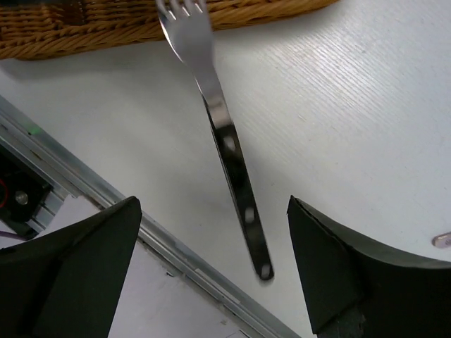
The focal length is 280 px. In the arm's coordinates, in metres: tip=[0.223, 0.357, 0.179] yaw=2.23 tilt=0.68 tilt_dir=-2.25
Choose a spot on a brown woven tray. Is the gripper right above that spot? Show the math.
Brown woven tray: pixel (36, 32)
Going straight down, the gripper lands at: (247, 155)
Gap right in the image ≈ -0.192 m
Gap up in the image ≈ 0.118 m
Image right, in the arm's axes = (cos(yaw), sin(yaw)) = (cos(2.23), sin(2.23)) = (-0.612, 0.790)
Image up, in the arm's axes = (-sin(yaw), cos(yaw)) = (-0.790, -0.612)
Move = gap right × image right + gap up × image up = -0.192 × (-0.612, 0.790) + 0.118 × (-0.790, -0.612) = (0.024, -0.224) m
Target = tip + move = (0.223, 0.357) + (0.024, -0.224) = (0.247, 0.133) m
Distance to move = √(0.024² + (-0.224)²) = 0.225 m
Lined up (within 0.02 m)? 0.225 ≥ 0.02, so no
